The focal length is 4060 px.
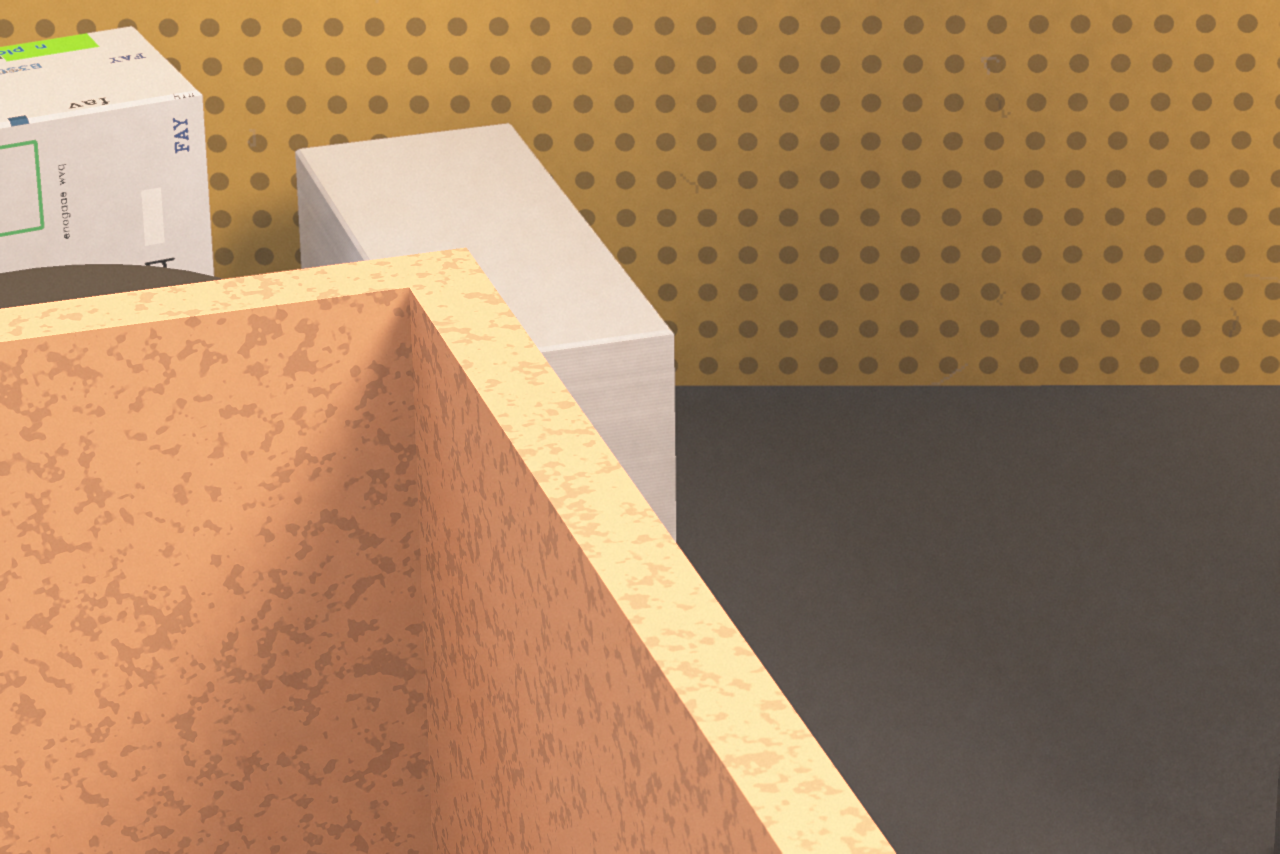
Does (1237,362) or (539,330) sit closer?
(539,330)

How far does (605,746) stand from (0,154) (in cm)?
36.3

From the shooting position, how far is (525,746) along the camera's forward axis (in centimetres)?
43.1

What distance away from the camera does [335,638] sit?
47.0 centimetres

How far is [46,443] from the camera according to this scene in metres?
0.449

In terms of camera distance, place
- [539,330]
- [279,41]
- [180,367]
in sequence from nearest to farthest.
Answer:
1. [180,367]
2. [539,330]
3. [279,41]

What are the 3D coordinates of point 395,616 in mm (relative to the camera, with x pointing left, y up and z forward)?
(28, -22, 471)

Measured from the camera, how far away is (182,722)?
0.468 meters

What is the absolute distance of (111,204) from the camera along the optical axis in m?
0.746

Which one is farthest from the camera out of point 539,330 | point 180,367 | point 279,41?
point 279,41

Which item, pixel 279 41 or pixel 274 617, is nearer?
pixel 274 617

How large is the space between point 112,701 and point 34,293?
6.91 inches

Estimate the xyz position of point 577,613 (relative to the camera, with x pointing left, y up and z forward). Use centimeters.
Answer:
(0.6, -1.8, 40.1)

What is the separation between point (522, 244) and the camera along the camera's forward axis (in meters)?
0.744

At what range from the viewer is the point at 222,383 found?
17.80 inches

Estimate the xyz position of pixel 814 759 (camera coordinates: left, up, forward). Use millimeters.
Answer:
(-15, -29, 358)

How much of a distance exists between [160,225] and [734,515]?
12.4 centimetres

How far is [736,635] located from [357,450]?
93 millimetres

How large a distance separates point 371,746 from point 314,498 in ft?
0.111

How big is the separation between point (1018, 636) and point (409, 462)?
290 mm

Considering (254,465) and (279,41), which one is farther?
(279,41)

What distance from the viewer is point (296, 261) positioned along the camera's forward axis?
82.6cm

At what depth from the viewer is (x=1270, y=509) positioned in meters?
0.780
